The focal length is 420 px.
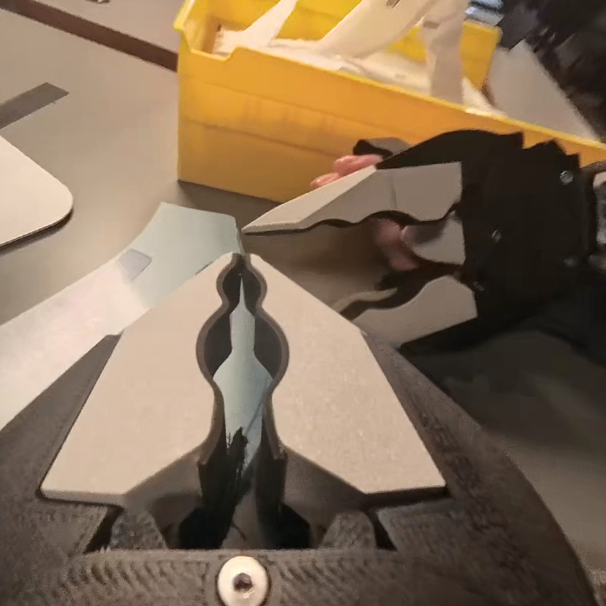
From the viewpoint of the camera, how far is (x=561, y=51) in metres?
4.259

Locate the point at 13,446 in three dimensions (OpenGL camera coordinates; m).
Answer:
(-0.050, -0.024, -0.065)

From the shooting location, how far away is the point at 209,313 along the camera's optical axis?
0.329ft

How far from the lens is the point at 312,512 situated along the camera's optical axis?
73mm

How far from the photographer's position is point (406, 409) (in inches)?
3.22

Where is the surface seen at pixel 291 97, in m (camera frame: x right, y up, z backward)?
(-0.011, 0.122, -0.247)

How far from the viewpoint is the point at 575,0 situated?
12.944ft

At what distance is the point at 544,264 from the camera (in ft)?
0.711

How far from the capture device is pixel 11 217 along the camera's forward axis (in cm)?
21.3

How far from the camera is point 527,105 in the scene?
27.76 inches

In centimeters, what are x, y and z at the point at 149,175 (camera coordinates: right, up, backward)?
(-11.4, 9.2, -28.7)

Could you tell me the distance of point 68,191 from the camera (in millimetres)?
248

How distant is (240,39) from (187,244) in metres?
0.197
